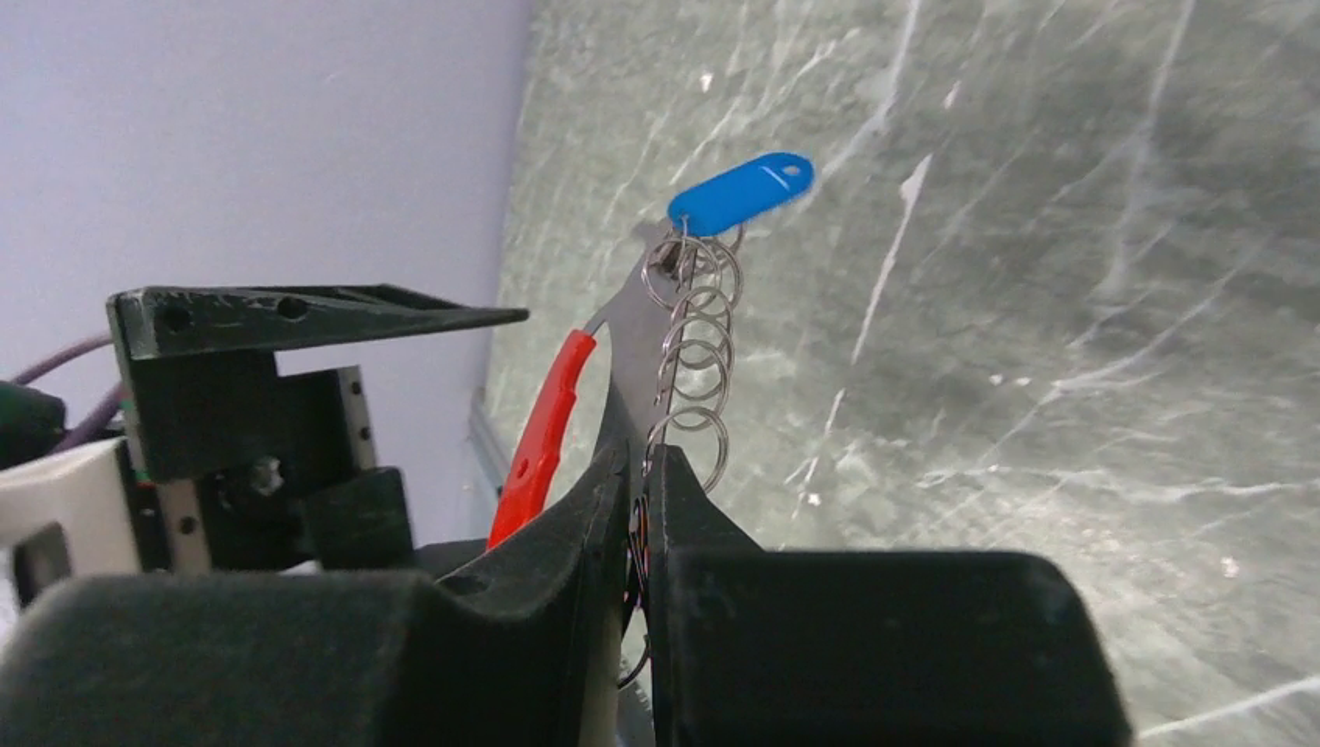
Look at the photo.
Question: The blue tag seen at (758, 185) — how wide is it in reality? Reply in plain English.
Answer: To grasp the blue tag seen at (758, 185), the gripper must open about 0.017m.

